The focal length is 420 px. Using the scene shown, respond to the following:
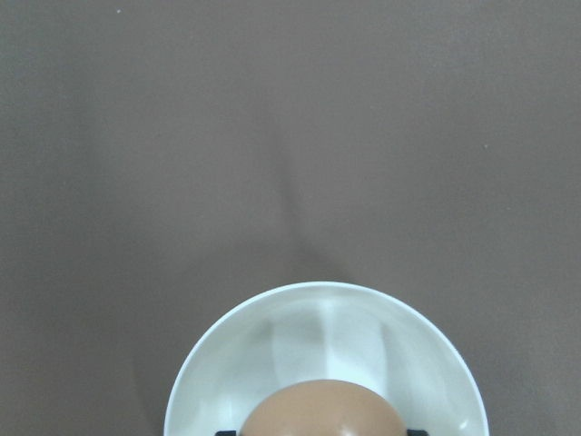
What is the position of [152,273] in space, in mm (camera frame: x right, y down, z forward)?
(-69, 26, 210)

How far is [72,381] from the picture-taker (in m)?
0.208

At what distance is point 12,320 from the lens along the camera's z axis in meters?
0.211

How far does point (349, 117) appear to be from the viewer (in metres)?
0.210

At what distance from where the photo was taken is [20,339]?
21.1 cm

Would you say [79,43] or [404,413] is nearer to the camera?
[404,413]

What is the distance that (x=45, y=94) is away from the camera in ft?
0.714

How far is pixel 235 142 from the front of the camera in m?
0.212

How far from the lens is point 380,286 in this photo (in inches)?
8.06

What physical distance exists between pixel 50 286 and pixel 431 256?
190mm

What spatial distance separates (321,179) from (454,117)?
7.2cm

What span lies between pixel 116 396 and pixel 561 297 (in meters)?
0.220

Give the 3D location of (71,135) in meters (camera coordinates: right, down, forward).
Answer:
(-0.112, -0.043, 0.216)

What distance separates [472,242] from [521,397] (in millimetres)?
76

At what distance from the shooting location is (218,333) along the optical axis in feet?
0.634

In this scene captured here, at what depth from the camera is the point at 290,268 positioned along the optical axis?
0.207 meters

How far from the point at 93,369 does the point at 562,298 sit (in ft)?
0.754

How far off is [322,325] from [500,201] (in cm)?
10.5

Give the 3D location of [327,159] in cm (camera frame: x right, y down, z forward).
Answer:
(1.8, -3.0, 21.0)
